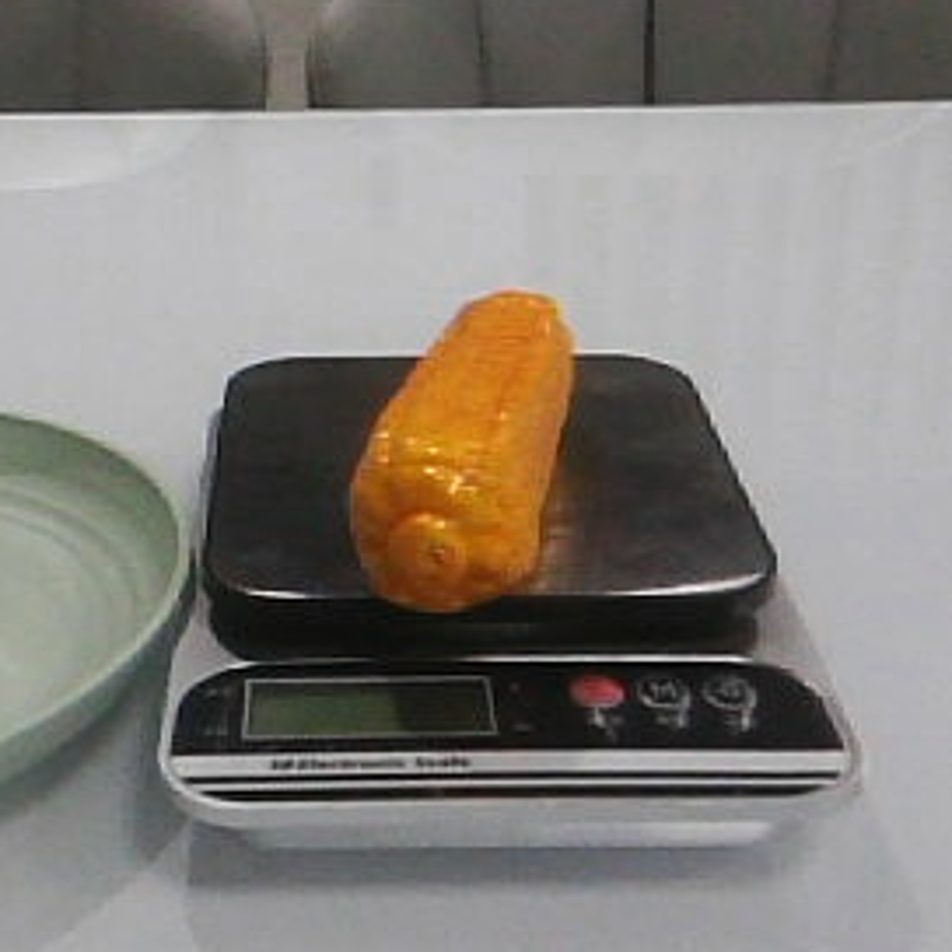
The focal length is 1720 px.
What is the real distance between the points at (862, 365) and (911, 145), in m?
0.315
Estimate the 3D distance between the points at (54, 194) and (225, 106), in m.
0.313
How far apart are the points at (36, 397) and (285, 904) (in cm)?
28.6
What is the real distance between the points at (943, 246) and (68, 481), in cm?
42.9
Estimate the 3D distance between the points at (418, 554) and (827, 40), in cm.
91.9
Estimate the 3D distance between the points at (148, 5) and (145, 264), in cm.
46.3
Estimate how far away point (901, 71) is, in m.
1.132
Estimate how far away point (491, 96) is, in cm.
120.5
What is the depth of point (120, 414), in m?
0.590
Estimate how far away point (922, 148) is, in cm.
88.9
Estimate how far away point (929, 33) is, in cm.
112.5
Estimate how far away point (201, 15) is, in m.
1.128
